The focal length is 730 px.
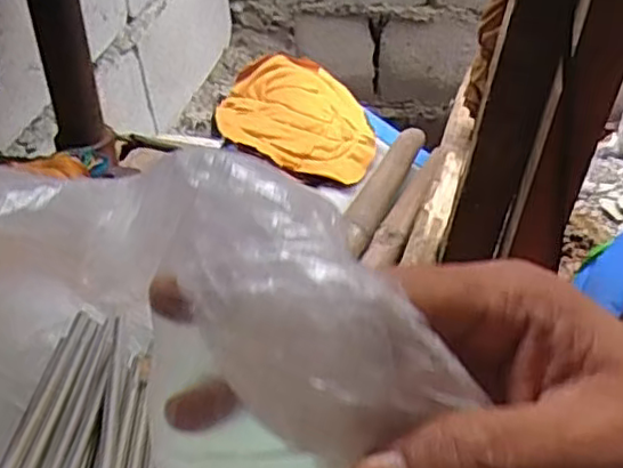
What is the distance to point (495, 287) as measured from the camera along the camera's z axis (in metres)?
0.179

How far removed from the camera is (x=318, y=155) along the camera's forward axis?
0.748m

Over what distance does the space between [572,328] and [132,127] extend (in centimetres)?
104.9

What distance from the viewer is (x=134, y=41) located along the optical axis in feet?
3.738

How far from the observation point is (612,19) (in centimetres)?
46.8

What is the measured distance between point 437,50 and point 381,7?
14.4 cm

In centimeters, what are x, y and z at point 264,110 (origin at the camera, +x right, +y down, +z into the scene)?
(-5.1, -13.2, 77.3)

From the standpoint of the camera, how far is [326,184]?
0.736 meters

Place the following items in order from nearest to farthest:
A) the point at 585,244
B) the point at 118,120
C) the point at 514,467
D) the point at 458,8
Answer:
the point at 514,467 < the point at 118,120 < the point at 585,244 < the point at 458,8

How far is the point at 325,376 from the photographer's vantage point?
16.7 centimetres

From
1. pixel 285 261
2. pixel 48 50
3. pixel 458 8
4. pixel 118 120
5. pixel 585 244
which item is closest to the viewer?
pixel 285 261

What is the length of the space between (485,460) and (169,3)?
121.9 cm

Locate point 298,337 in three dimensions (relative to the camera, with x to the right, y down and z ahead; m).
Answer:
(-0.003, 0.024, 0.170)

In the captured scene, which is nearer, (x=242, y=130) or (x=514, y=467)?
(x=514, y=467)

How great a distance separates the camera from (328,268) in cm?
17.1

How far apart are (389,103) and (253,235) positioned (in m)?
1.418

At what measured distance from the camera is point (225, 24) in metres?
1.527

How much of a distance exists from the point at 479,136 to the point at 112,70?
68.7cm

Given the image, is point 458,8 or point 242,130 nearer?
point 242,130

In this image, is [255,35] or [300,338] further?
[255,35]

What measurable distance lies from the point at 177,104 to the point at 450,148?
0.663 meters

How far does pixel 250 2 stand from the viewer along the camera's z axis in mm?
1505

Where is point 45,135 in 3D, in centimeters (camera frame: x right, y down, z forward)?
(-33.3, -12.4, 90.5)
